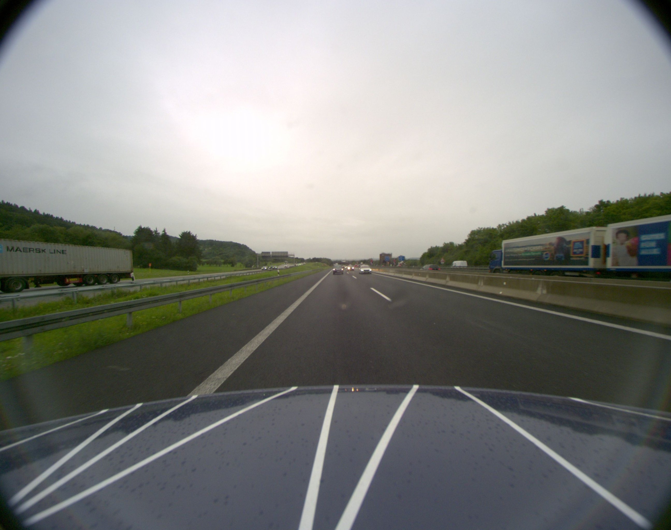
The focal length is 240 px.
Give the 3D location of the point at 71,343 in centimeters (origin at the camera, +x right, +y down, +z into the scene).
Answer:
(-549, 156, 488)

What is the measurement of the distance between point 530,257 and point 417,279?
9008mm

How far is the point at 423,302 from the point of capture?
9763 mm

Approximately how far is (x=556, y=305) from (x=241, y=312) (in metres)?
10.8

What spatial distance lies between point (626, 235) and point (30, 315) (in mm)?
26777

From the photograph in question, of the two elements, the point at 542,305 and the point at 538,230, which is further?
the point at 538,230

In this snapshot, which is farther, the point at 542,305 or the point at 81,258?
the point at 81,258

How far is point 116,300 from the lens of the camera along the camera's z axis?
11067 mm

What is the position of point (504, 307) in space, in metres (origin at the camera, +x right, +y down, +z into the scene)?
(5.91, 1.40, 8.29)

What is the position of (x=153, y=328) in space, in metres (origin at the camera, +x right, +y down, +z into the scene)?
(-5.12, 1.68, 6.58)

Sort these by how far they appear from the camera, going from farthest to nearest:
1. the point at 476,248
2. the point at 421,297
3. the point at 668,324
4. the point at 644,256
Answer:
1. the point at 476,248
2. the point at 644,256
3. the point at 421,297
4. the point at 668,324

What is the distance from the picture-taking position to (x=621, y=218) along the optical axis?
40621mm

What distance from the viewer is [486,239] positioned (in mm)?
75859

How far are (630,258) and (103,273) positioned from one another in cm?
4035

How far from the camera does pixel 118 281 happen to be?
82.2 ft

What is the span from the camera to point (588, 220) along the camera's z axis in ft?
142

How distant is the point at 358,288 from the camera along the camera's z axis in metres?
15.9

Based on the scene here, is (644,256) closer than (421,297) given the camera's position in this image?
No

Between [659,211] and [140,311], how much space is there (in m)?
60.7

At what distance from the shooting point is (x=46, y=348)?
190 inches

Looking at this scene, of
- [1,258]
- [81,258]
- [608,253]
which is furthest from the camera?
[81,258]

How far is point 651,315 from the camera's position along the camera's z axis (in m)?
5.33

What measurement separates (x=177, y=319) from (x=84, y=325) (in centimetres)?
261
